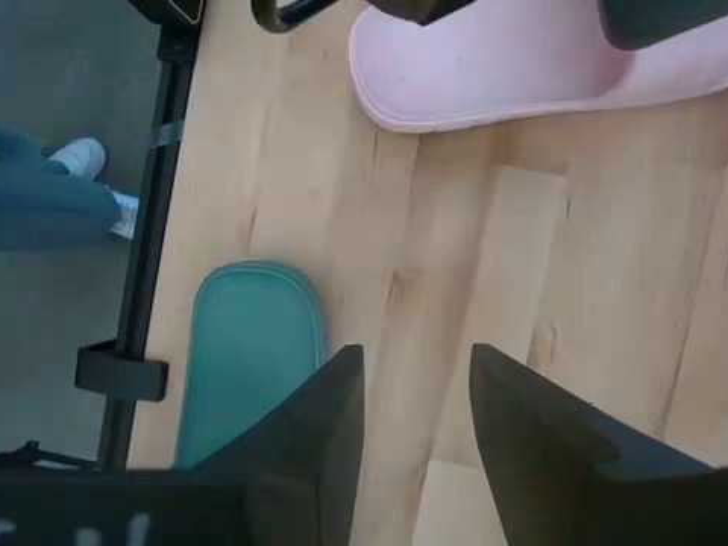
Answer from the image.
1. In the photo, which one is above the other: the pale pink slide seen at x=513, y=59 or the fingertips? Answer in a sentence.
The pale pink slide seen at x=513, y=59 appears above the fingertips in the photo.
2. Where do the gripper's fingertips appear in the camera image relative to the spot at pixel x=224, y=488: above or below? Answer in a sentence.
The gripper's fingertips appear above the spot at pixel x=224, y=488 in the camera image.
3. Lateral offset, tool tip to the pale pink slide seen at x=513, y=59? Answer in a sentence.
The left-right offset of the pale pink slide seen at x=513, y=59 with respect to the end effector is 7.2 cm to the right.
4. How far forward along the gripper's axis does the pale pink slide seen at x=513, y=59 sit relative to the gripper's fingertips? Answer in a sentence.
Depth-wise, along the approach, the pale pink slide seen at x=513, y=59 lies in front of the fingers by 23.2 cm.
